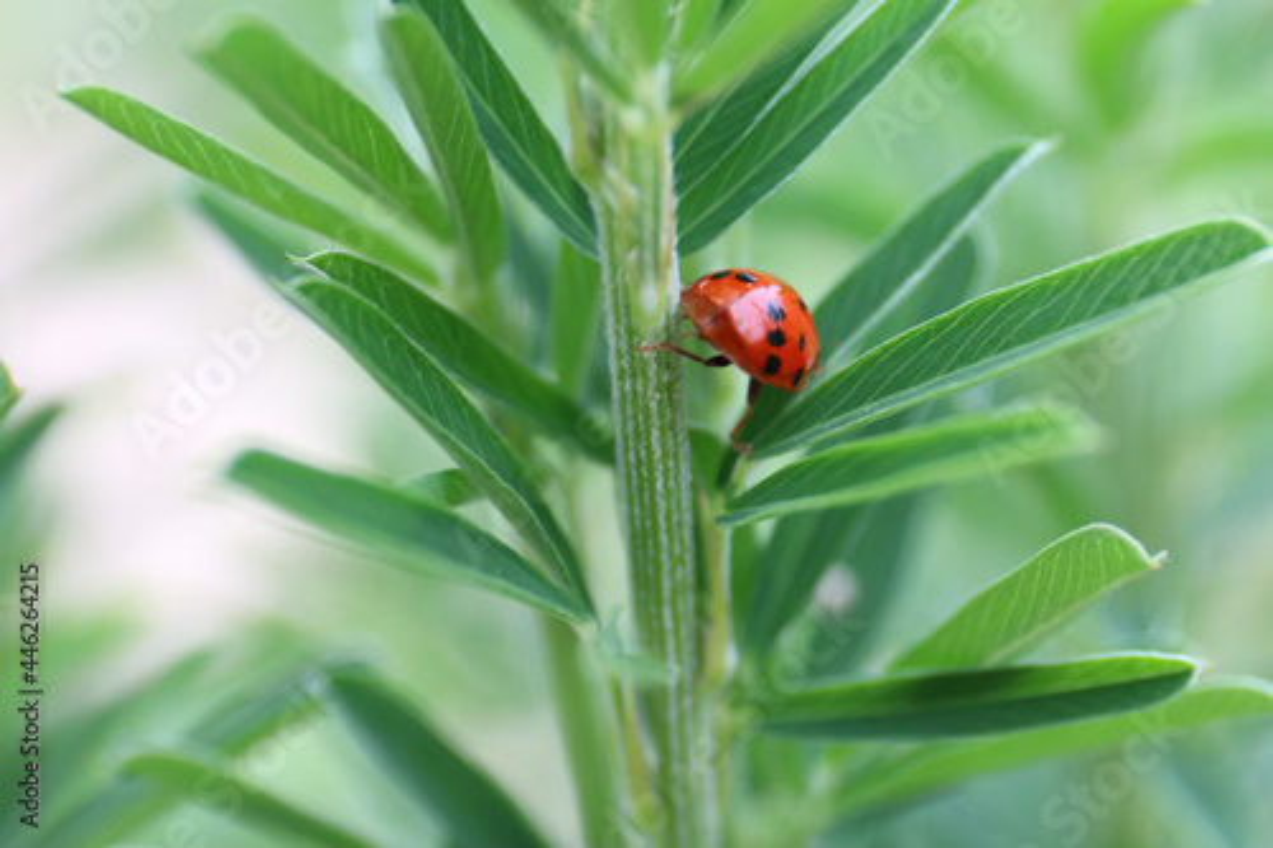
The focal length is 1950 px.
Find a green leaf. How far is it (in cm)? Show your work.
Pixel: (976, 701)
Endpoints: (762, 721), (1195, 671)
Span in pixels = sqrt((1195 - 762)^2 + (721 - 671)^2) = 436 px
Actual span: about 2.0 cm
Distance from the camera = focal length * actual span / span in pixels = 1950 * 2.0 / 436 = 8.9 cm
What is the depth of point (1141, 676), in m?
0.082
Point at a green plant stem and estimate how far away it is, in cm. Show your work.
Pixel: (658, 444)
Endpoints: (642, 77), (681, 841)
Span in pixels = sqrt((681 - 642)^2 + (841 - 77)^2) = 765 px
Actual span: about 3.2 cm
Distance from the camera = focal length * actual span / span in pixels = 1950 * 3.2 / 765 = 8.2 cm
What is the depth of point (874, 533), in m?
0.105
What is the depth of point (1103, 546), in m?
0.078
